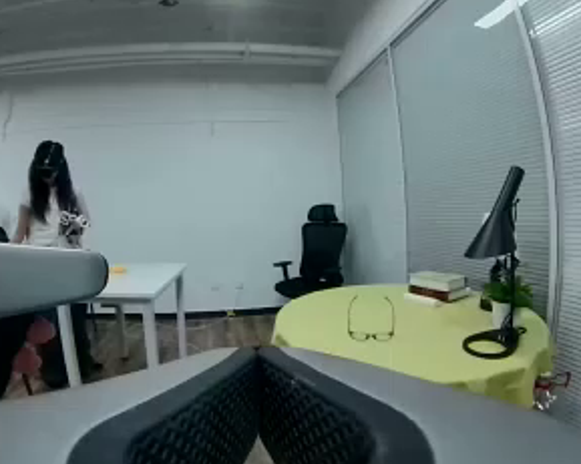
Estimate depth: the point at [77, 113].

Approx. 2.76 meters.

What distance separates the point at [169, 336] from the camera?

Approx. 2.71 meters.

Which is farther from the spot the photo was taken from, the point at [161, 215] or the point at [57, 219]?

The point at [161, 215].

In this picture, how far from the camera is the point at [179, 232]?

Approx. 3.13 meters.

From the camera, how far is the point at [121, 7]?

Approx. 2.52 meters.

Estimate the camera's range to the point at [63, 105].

Approx. 2.71 meters.

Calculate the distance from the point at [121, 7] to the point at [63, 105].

Approx. 1.33 meters.

